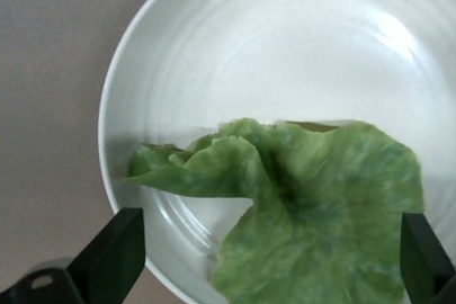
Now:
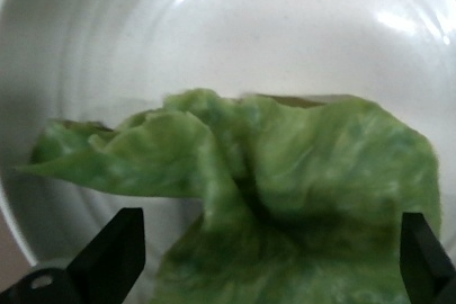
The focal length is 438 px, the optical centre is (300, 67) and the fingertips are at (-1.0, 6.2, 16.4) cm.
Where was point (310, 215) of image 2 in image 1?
[328, 207]
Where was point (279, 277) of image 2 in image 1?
[306, 253]
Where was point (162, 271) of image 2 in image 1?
[223, 250]
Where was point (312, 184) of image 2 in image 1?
[328, 184]
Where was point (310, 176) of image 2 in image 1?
[326, 179]
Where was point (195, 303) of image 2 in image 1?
[246, 273]
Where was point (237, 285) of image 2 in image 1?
[276, 260]
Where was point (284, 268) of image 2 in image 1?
[309, 247]
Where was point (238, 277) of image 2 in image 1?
[276, 254]
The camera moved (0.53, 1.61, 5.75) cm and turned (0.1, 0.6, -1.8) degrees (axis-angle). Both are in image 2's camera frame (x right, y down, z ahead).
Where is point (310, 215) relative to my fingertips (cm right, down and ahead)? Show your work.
In image 1: (328, 207)
Lens distortion: small
With the camera's turn undone = (328, 207) rotated by (-0.1, -0.6, 1.8) degrees = (319, 209)
Parallax in x = 319 − 310 = 9 px, too small to triangulate
Estimated depth ≈ 15.1 cm
Right of the camera = (x − centre x) × depth / focal length = (310 − 300) × 15.1 / 438 = 0.3 cm
Down from the camera = (y − centre y) × depth / focal length = (215 − 67) × 15.1 / 438 = 5.1 cm
Offset = (right, down, depth) − fingertips = (0.3, 5.1, 15.1) − (-1.0, 6.2, 16.4) = (1.3, -1.1, -1.3) cm
Between the fingers? maybe
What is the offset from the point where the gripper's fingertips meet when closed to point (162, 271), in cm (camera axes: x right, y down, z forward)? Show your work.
In image 1: (223, 250)
Lens distortion: small
With the camera's turn undone = (223, 250) rotated by (-0.1, -0.6, 1.8) degrees = (212, 249)
Parallax in x = 212 − 162 = 50 px
Pixels from centre = 212 − 300 = -88 px
Depth = (focal length × move right − pixels from centre × move ahead) / parallax = (438 × 0.53 − (-88) × 5.75) / 50 = (232.14 − (-506)) / 50 = 738.14 / 50 = 14.8 cm
Right of the camera = (x − centre x) × depth / focal length = (162 − 300) × 14.8 / 438 = -4.7 cm
Down from the camera = (y − centre y) × depth / focal length = (271 − 67) × 14.8 / 438 = 6.9 cm
Offset = (right, down, depth) − fingertips = (-4.7, 6.9, 14.8) − (-1.0, 6.2, 16.4) = (-3.7, 0.7, -1.6) cm
Between the fingers? maybe
